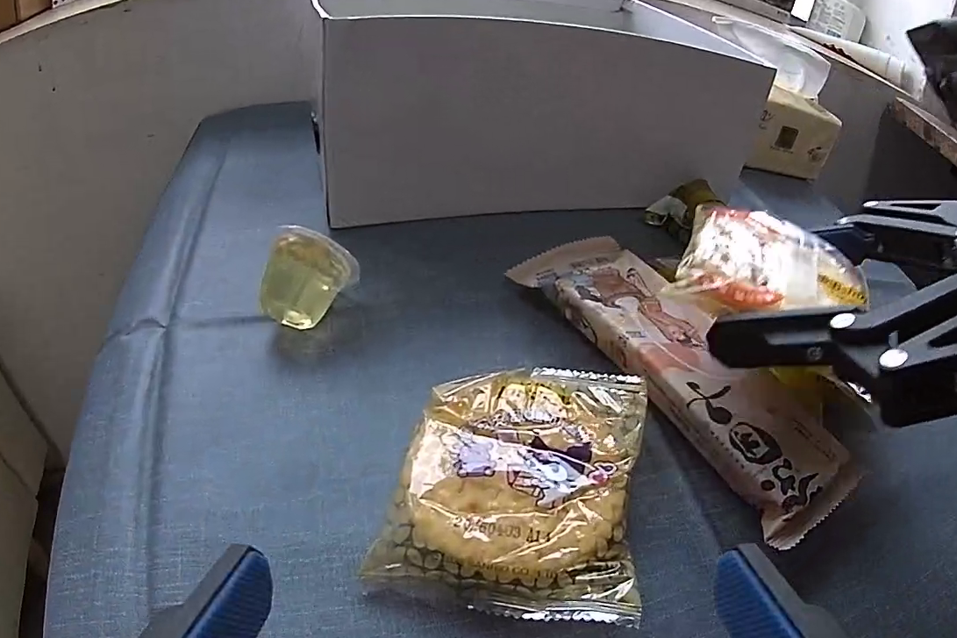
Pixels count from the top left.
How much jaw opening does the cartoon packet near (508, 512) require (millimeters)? 74 millimetres
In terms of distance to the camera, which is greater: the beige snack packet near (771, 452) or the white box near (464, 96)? The white box
